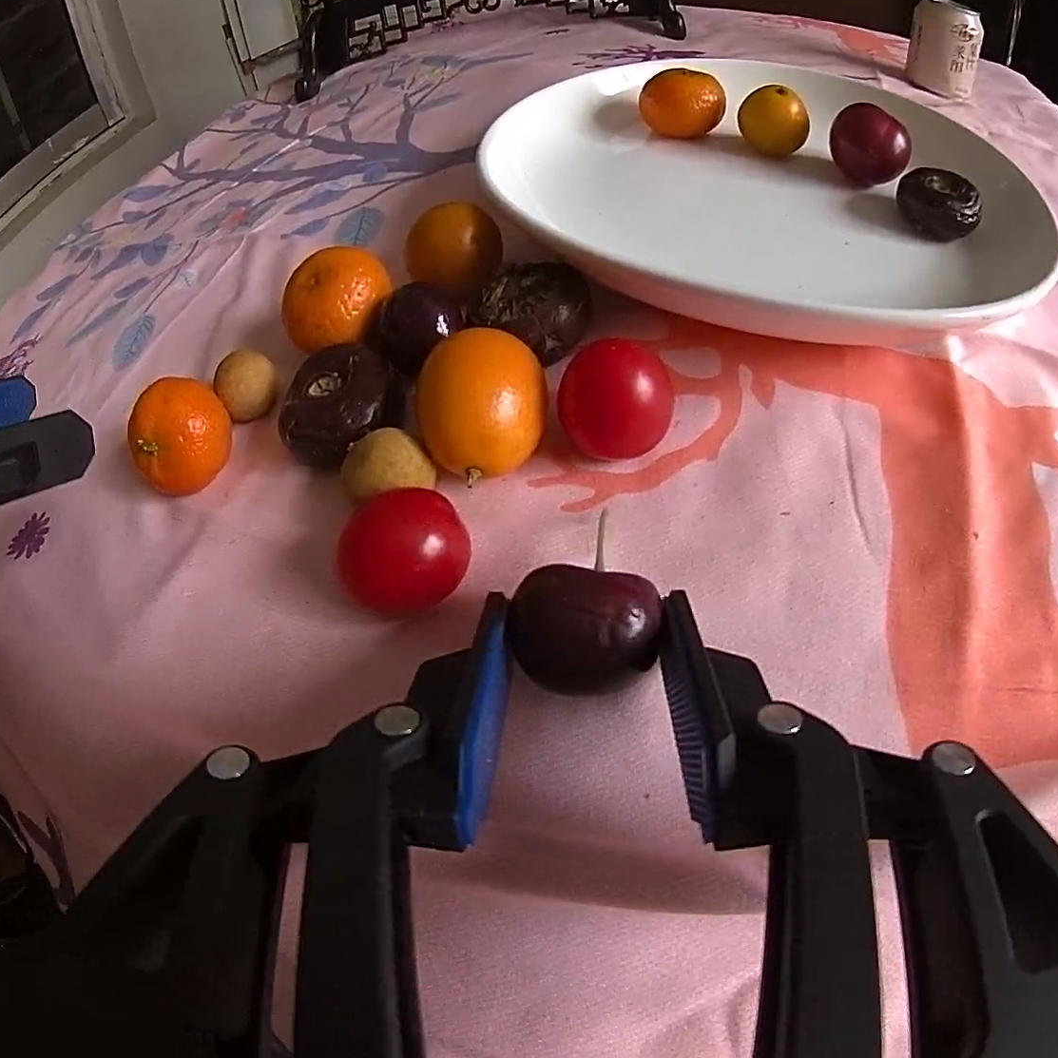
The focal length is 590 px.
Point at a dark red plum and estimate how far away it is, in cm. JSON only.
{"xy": [588, 630], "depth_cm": 10.7}
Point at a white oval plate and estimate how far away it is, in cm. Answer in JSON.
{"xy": [694, 241], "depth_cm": 21.0}
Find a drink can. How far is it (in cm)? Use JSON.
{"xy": [946, 46], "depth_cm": 32.6}
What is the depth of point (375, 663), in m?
0.128
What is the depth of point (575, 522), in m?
0.150
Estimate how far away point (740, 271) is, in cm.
19.7
